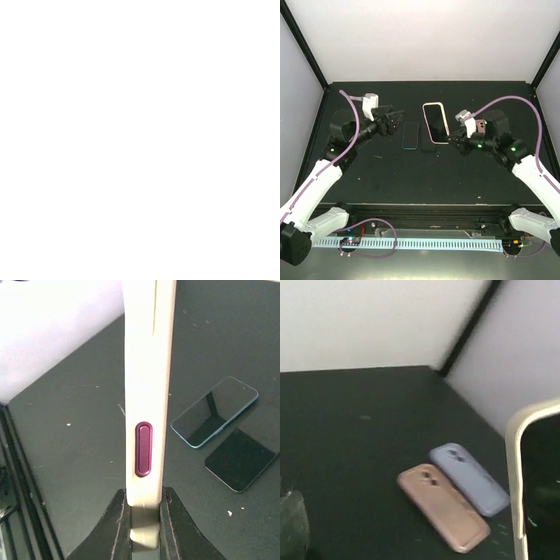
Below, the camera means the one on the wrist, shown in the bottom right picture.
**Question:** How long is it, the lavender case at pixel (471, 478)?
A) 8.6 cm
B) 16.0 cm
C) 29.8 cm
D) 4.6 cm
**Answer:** B)

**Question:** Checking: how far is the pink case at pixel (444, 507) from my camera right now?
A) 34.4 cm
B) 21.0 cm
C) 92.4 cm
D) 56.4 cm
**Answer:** D)

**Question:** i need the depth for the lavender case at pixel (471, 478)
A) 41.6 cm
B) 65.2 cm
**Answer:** B)

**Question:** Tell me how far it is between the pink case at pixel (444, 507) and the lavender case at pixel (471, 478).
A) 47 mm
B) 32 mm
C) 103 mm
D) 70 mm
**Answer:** C)

